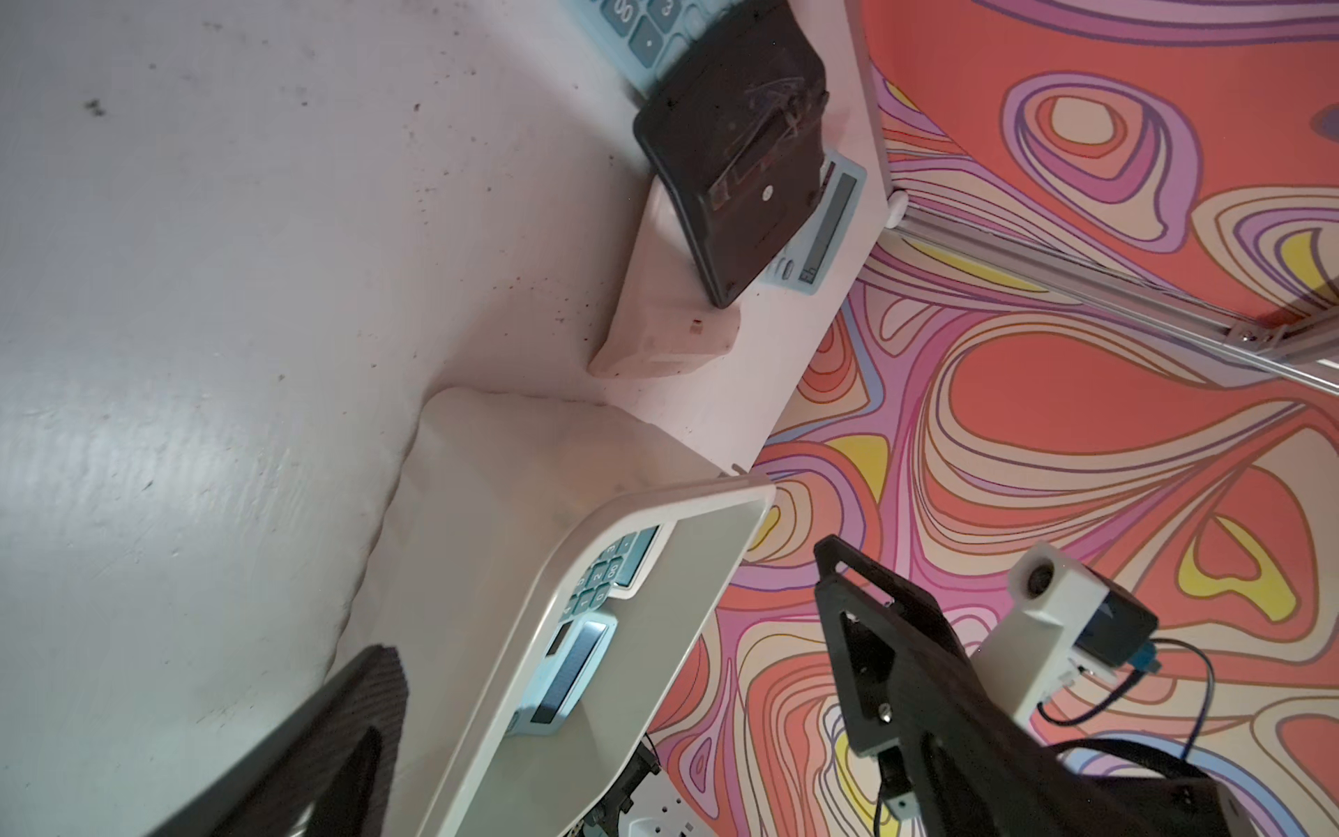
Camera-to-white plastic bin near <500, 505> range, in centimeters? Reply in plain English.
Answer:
Along the camera's viewing axis, the white plastic bin near <500, 505> is 19.8 centimeters out.
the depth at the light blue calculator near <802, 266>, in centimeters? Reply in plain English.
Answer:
Relative to the camera, the light blue calculator near <802, 266> sits at a depth of 46.4 centimeters.
